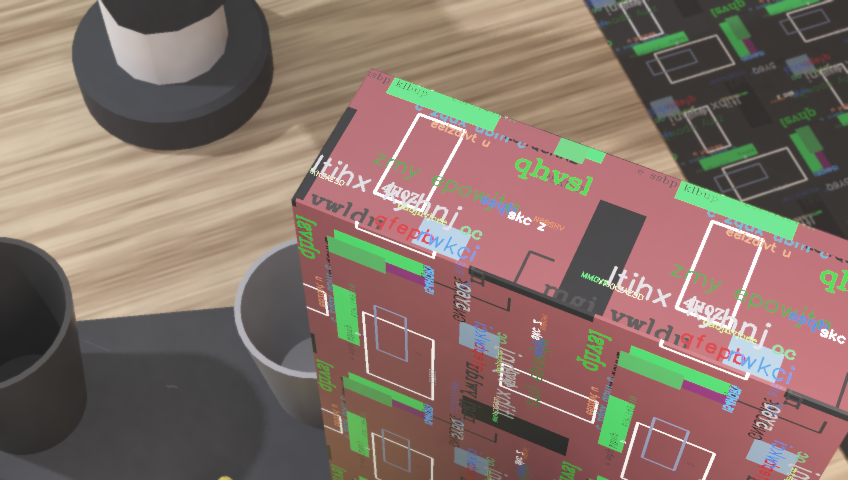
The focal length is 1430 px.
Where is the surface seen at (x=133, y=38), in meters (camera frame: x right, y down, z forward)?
(-0.160, -0.111, 0.789)

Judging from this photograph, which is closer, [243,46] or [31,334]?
[31,334]

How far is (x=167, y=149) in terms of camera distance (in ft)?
2.73

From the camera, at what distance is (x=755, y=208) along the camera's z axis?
45.0 cm

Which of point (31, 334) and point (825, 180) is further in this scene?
point (825, 180)

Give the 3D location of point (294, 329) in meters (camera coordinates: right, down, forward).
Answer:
(-0.068, 0.047, 0.753)

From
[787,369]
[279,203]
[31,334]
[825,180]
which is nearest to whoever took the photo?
[787,369]

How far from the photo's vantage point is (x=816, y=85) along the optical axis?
1653 mm

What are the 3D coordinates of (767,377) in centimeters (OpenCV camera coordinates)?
(10.0, 4.0, 41.9)

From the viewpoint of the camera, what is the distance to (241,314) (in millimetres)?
687

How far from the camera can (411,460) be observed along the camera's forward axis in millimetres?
587

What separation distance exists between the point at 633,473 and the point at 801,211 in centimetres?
111.4

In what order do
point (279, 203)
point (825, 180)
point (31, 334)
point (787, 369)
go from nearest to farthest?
1. point (787, 369)
2. point (31, 334)
3. point (279, 203)
4. point (825, 180)

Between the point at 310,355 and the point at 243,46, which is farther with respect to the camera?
the point at 243,46

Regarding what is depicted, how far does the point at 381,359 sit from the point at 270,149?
0.34 meters

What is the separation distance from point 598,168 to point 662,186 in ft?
0.07

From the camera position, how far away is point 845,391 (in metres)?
0.42

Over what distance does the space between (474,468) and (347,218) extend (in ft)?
0.52

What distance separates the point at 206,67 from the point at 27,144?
118mm

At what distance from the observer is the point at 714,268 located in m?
0.44

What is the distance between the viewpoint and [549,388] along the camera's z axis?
1.578ft

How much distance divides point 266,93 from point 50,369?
0.25 meters

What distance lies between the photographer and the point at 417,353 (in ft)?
1.65
